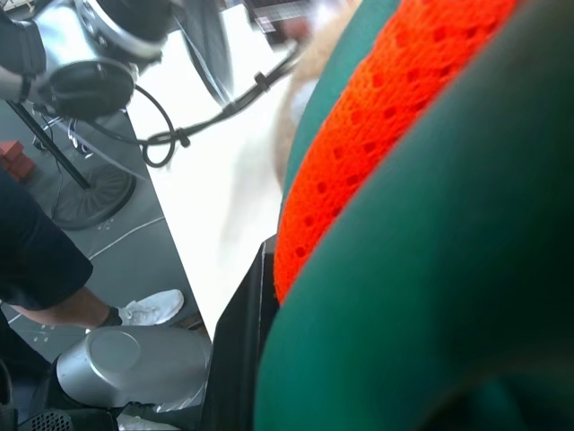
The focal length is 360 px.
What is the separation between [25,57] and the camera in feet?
0.80

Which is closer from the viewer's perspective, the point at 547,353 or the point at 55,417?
the point at 547,353

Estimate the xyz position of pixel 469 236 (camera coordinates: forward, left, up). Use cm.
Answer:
(4.9, -2.6, -0.3)

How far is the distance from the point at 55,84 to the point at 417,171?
11.28 inches

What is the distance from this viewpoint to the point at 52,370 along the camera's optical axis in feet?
1.11

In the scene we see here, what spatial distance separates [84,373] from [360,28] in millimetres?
382

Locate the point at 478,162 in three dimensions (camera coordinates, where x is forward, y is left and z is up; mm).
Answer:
(48, -27, 7)

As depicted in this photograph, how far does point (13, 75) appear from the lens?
245mm

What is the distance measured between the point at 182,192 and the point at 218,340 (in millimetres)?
299

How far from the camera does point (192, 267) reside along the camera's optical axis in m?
0.29

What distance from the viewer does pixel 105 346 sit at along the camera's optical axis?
1.160 ft

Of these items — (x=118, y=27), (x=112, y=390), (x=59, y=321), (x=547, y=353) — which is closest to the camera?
(x=547, y=353)

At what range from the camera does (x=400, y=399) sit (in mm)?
54

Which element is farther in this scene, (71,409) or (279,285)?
(71,409)

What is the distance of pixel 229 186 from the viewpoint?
13.16 inches

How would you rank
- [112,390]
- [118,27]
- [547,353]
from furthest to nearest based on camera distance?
[112,390] → [118,27] → [547,353]

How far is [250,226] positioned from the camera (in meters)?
0.30

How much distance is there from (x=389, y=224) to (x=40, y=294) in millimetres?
796

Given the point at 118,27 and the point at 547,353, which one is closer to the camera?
the point at 547,353

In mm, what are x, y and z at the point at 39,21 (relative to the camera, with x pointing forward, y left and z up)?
(245, 171, 137)

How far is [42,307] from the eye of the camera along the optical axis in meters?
0.69

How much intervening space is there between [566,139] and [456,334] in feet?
0.10

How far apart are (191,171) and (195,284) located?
13.3cm
